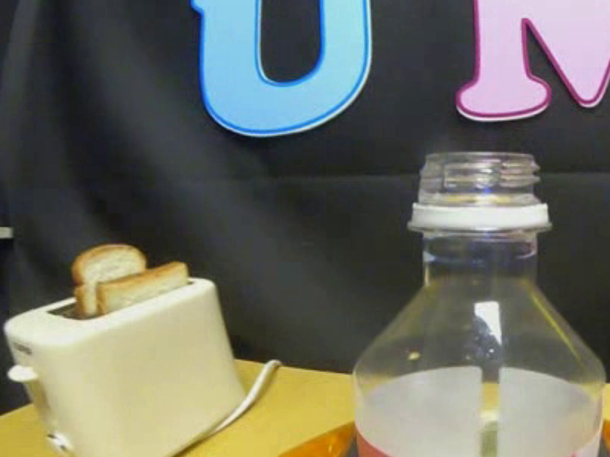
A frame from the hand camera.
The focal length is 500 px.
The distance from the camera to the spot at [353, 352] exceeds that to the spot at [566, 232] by 6.3 in.
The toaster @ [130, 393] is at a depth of 15.4 in.
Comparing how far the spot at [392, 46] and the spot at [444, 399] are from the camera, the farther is the spot at [392, 46].
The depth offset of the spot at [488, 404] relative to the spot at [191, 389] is -14.2 in.
